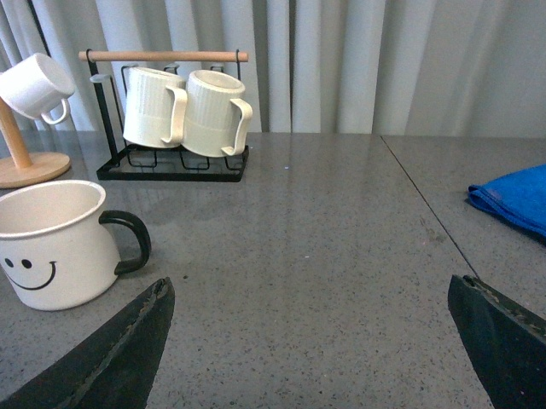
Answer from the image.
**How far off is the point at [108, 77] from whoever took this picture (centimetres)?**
Close to 47.1cm.

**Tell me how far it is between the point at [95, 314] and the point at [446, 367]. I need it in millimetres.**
Close to 290mm.

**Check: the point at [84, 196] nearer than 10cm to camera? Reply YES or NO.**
NO

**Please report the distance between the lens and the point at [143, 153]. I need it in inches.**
Somewhere near 24.7in.

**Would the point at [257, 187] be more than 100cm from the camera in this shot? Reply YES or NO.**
NO

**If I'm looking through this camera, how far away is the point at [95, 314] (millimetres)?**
Its depth is about 297mm.

